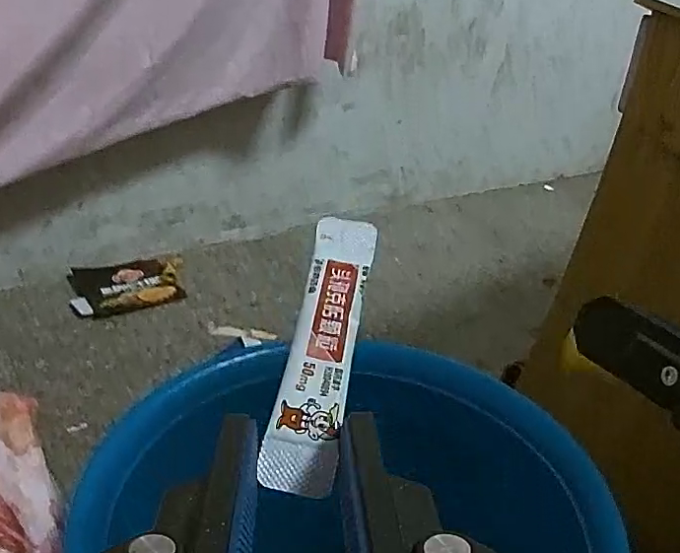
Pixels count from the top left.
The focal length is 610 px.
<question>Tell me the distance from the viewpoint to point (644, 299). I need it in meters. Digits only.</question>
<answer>0.676</answer>
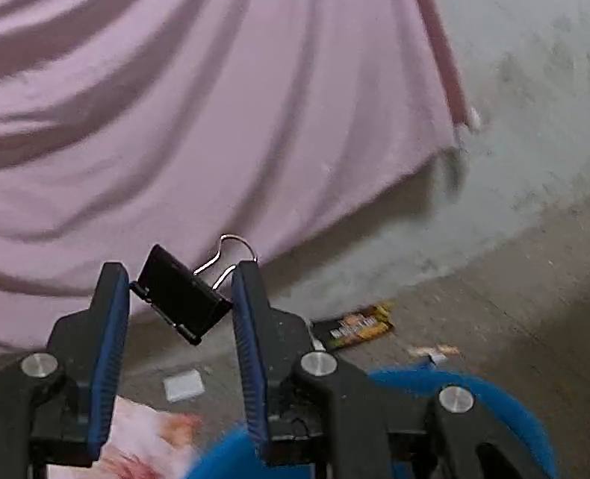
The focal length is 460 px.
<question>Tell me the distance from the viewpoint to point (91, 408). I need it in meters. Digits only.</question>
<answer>0.068</answer>
